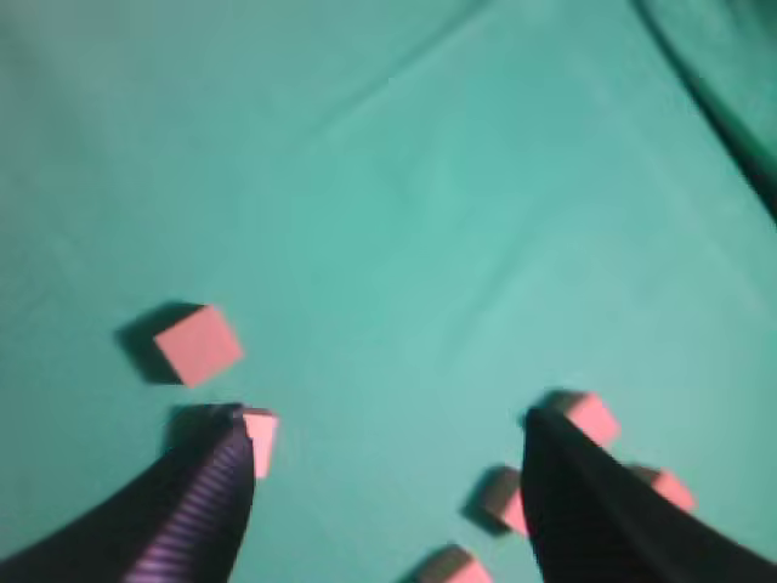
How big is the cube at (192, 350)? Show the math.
True size ≈ 3.2 cm
Opposite edges: (170, 365), (229, 328)
Size in pixels = √((229 − 170)² + (365 − 328)²) = 70 px
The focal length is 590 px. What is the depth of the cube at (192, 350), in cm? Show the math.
Depth = focal length × true size / size in pixels = 590 × 3.2 / 70 = 27.0 cm
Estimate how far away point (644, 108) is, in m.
0.405
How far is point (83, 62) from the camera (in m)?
0.305
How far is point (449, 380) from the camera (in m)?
0.353
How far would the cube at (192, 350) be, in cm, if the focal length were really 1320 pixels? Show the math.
Depth = focal length × true size / size in pixels = 1320 × 3.2 / 70 = 60.3 cm
